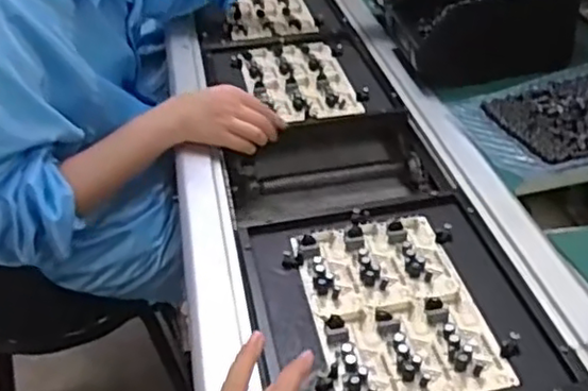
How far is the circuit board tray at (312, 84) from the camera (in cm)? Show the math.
Opposite edges: (208, 84), (379, 71)
Physical size: about 22.9 cm
Size in pixels = sqrt((379 - 208)^2 + (84 - 71)^2) = 171 px
Focal length: about 700 px
Depth = focal length * physical size / size in pixels = 700 * 22.9 / 171 = 93.7 cm
